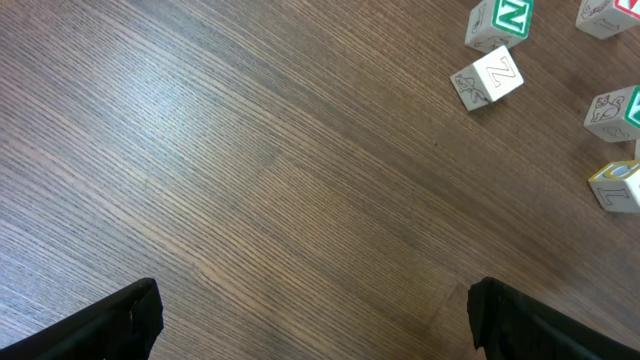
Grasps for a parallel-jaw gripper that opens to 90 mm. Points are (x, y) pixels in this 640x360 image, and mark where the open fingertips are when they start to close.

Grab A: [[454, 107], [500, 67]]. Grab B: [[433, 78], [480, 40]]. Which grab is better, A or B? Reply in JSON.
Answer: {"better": "A", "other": "blocked"}

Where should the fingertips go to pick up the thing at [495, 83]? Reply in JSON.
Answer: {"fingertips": [[459, 57], [494, 111]]}

